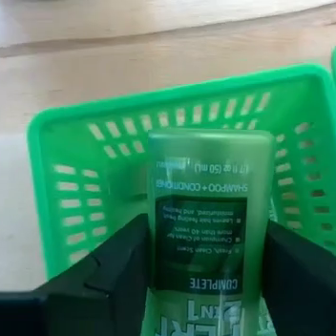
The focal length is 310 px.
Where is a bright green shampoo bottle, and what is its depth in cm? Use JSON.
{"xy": [210, 172], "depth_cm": 7.8}
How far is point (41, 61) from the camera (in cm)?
17.4
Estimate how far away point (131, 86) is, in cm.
17.3
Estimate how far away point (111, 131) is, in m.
0.129
